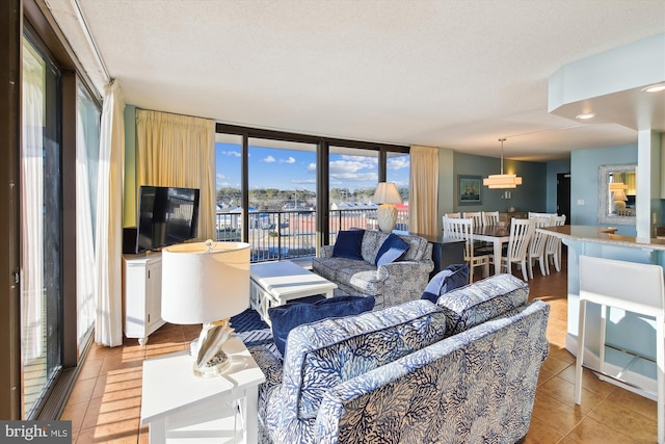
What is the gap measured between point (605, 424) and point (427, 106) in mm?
3197

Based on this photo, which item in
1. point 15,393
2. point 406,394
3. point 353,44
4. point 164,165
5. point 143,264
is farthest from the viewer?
point 164,165

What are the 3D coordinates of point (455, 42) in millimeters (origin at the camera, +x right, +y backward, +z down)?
(848, -2223, -1238)

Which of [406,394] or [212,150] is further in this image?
[212,150]

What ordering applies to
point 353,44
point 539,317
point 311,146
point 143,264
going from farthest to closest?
1. point 311,146
2. point 143,264
3. point 353,44
4. point 539,317

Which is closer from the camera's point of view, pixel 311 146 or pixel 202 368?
pixel 202 368

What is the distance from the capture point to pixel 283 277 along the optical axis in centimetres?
346

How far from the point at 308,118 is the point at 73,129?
2579mm

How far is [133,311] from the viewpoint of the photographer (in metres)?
2.99

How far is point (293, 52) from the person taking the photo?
2.40 meters

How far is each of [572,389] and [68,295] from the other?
3724 mm

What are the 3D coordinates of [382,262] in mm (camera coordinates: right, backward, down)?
(598, -3830, 481)

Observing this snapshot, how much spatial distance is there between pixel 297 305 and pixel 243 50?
6.31ft

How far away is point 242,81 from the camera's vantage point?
298 cm

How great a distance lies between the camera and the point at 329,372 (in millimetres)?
1092

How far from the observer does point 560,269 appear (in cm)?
589

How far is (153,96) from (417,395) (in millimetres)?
3728

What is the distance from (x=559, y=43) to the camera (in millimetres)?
2227

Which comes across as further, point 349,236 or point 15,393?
point 349,236

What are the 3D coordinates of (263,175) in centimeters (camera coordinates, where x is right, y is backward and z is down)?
(-119, -554, -80)

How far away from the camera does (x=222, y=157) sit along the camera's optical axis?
16.7 ft

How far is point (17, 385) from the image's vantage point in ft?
4.39

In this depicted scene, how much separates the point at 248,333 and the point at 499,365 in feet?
8.09
